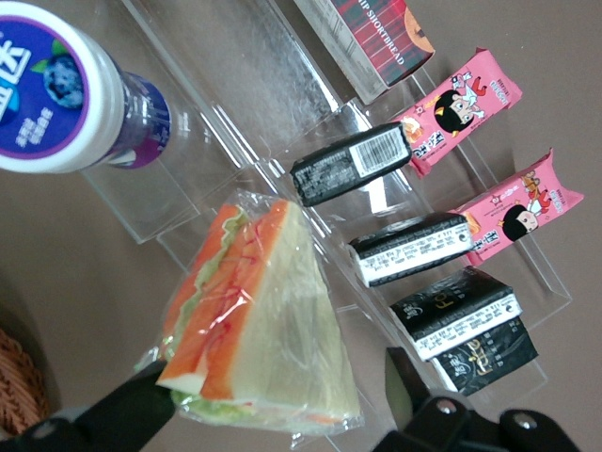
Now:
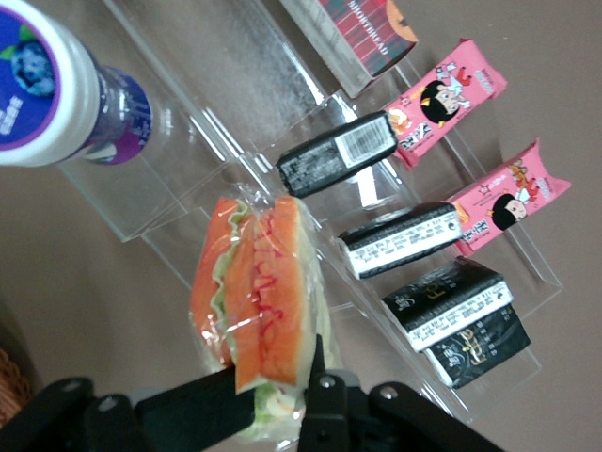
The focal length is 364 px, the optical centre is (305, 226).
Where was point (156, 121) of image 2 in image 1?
[174, 126]
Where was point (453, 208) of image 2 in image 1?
[465, 220]
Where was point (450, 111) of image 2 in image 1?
[464, 121]
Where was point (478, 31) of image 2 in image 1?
[494, 40]
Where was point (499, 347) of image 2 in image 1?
[506, 359]
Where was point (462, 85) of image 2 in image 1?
[477, 95]
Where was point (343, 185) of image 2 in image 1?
[355, 193]
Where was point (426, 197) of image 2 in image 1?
[437, 204]
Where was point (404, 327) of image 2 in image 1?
[412, 335]
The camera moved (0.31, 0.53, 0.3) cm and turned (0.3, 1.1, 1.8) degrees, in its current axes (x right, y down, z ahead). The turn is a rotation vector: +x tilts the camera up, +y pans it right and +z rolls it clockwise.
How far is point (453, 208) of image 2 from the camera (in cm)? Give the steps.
In image 1: (465, 220)
Lens distortion: small
With the camera's turn undone = (465, 220) rotated by (-0.3, -1.1, -1.8) degrees = (456, 217)
Shift in y = 217 − 208 = 9 px, too small to triangulate
Depth ≈ 22.5 cm
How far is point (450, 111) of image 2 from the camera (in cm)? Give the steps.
In image 1: (464, 121)
Lens distortion: small
With the camera's turn undone = (464, 121) rotated by (-0.3, -1.1, -1.8) degrees = (452, 119)
Shift in y = 119 − 111 = 8 px, too small to triangulate
Depth ≈ 29.3 cm
